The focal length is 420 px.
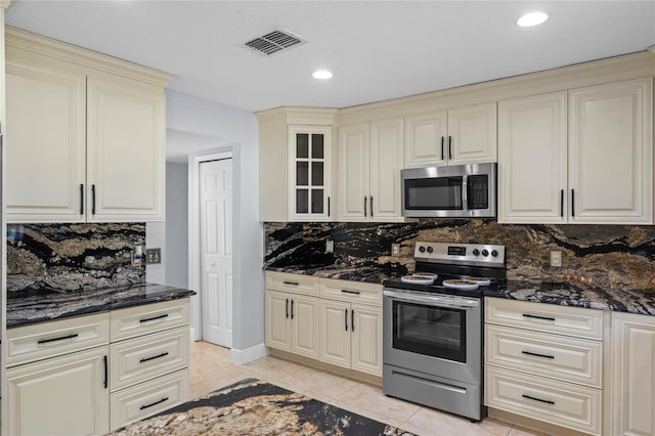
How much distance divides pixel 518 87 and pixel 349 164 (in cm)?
155

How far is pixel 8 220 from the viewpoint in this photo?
225cm

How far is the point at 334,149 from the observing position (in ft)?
13.3

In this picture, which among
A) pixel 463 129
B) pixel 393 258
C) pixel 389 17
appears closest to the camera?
pixel 389 17

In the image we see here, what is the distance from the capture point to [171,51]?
260cm

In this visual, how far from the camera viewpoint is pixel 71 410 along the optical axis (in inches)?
89.1

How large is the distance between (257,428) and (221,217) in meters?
3.71

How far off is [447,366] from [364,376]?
839 mm

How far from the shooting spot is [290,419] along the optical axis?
3.72 feet

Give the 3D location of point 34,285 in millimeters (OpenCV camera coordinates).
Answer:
(-1857, 424, 2666)

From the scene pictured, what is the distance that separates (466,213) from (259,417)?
252 cm

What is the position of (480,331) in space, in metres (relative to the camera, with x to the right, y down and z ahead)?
(1.04, 0.77, 2.85)

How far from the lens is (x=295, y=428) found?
1.08m

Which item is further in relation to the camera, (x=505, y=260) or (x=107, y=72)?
(x=505, y=260)

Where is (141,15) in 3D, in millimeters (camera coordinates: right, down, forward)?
(-948, -1031, 2148)

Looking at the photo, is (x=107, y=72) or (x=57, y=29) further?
(x=107, y=72)

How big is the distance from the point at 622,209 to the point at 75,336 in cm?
336

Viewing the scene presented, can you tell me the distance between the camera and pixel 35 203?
2375 mm

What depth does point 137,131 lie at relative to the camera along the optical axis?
286 cm

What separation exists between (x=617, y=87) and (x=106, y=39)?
317cm

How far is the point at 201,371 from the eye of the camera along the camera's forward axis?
3.87 meters

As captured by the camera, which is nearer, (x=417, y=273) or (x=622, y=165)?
(x=622, y=165)

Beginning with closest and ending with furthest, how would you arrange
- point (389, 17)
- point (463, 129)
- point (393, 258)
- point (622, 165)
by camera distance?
point (389, 17) < point (622, 165) < point (463, 129) < point (393, 258)
